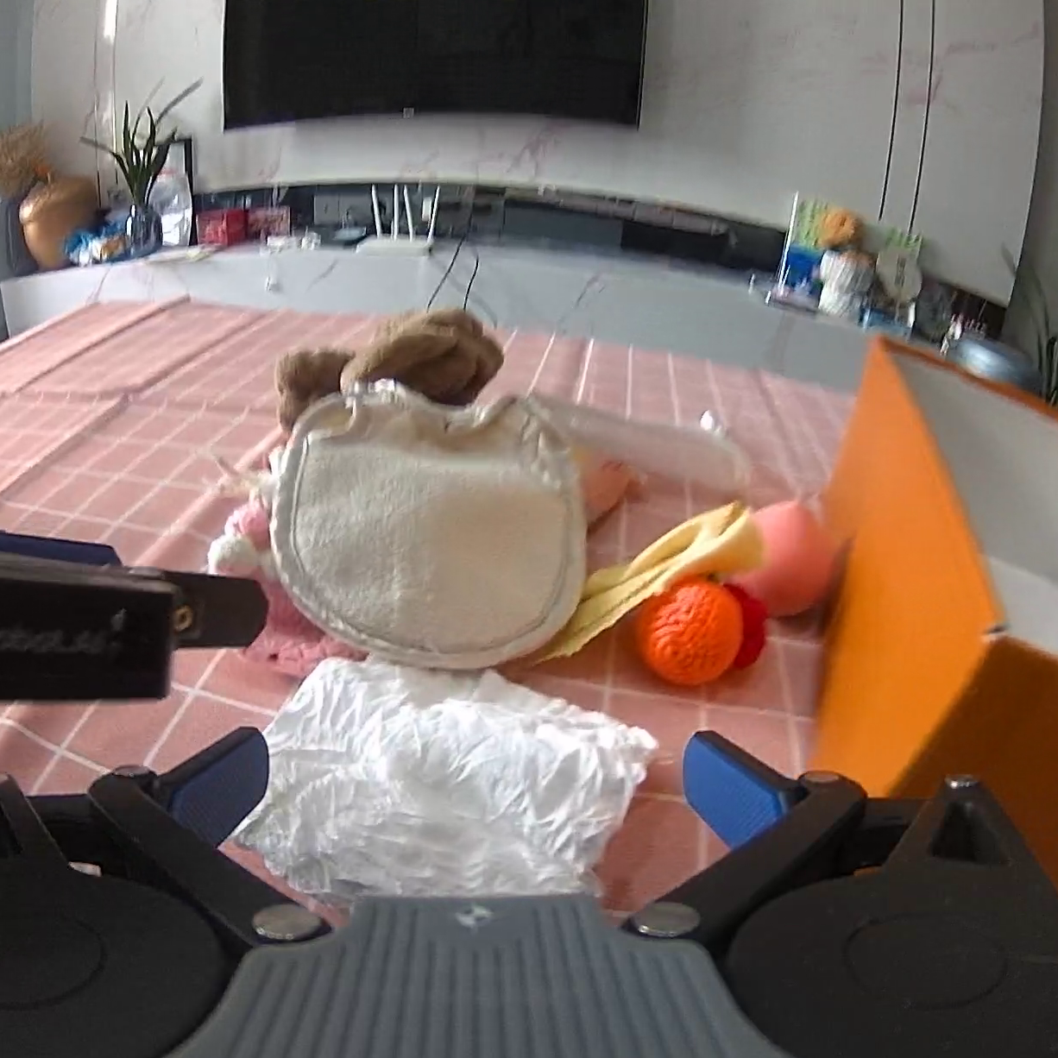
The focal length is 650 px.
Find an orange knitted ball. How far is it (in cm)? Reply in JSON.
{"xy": [692, 625], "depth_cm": 22.5}
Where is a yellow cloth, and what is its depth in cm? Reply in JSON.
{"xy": [721, 543], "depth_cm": 23.4}
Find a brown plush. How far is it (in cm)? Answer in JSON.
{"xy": [443, 356], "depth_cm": 34.7}
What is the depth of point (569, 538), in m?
0.268
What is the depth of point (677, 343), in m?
1.475
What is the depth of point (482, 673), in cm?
23.7
